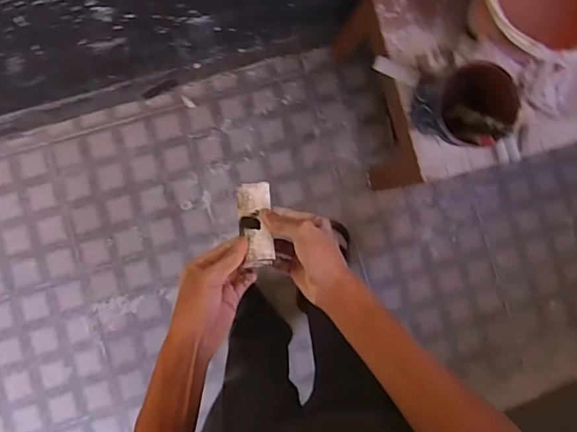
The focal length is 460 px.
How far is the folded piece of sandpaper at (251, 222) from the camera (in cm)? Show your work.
Edge pixels: (252, 182), (259, 267)
True size ~ 10.0 cm
Size in the image = sqrt((259 - 252)**2 + (267 - 182)**2) = 85 px
Depth = focal length * true size / size in the image = 460 * 10.0 / 85 = 54.1 cm
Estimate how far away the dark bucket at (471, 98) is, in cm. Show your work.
Edge pixels: (410, 103), (520, 103)
True size ~ 21.8 cm
Size in the image = 520 - 410 = 110 px
Depth = focal length * true size / size in the image = 460 * 21.8 / 110 = 91.2 cm
